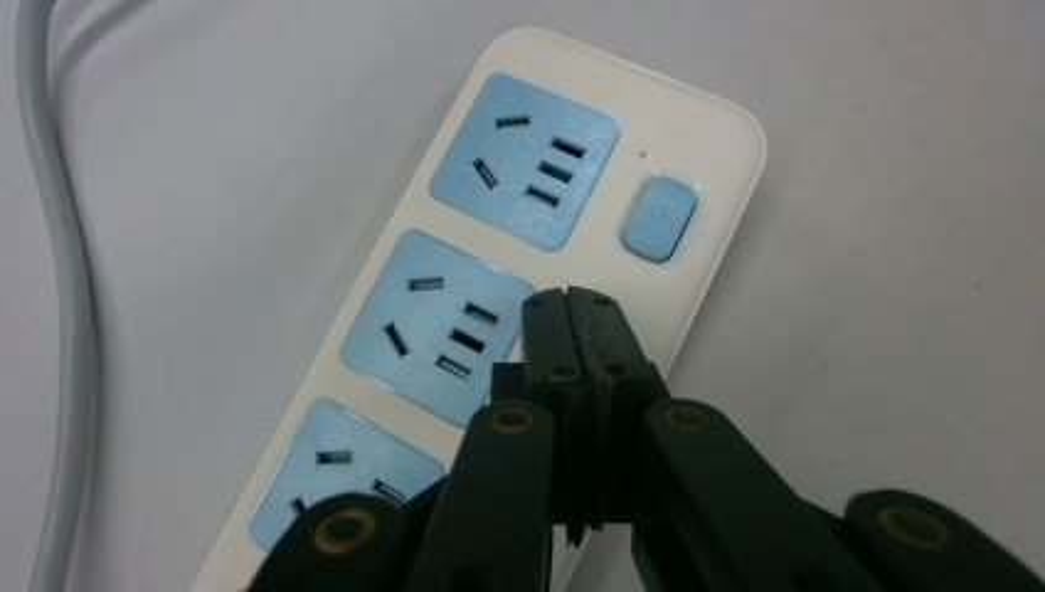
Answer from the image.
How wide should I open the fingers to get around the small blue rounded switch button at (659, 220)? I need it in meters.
Approximately 0.012 meters.

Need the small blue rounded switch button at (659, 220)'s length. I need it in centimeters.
Roughly 1.8 centimeters at its longest.

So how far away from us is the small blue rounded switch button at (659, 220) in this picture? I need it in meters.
The depth is 0.116 meters.

